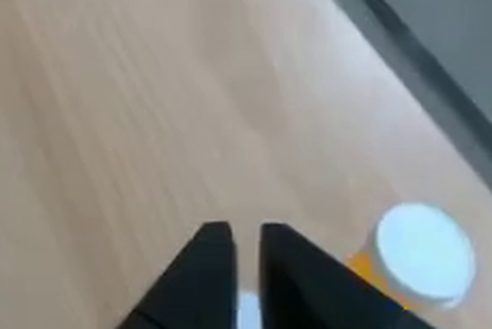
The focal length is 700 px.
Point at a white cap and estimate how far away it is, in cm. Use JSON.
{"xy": [413, 254], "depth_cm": 17.1}
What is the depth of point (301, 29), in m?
0.310
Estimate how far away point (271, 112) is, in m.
0.275
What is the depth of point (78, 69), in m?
0.267
